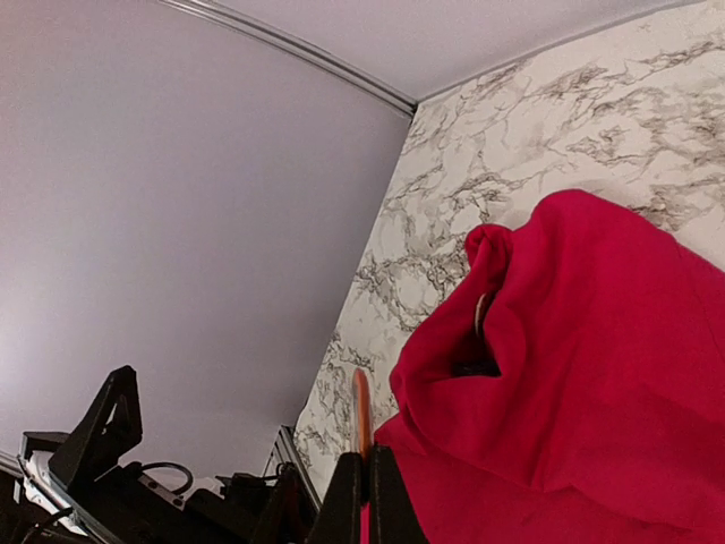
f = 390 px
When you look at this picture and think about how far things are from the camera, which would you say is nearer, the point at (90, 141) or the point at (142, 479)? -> the point at (142, 479)
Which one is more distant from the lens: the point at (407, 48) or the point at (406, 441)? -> the point at (407, 48)
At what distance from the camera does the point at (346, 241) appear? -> 0.783 m
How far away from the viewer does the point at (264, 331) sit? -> 0.742 m
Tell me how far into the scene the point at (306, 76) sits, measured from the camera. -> 0.717 m
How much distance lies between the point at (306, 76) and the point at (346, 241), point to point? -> 0.348 m
